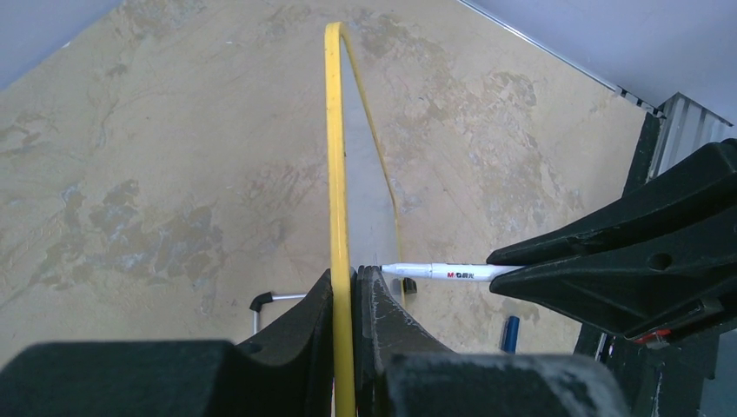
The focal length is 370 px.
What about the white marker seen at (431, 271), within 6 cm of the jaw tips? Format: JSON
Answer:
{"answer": false}
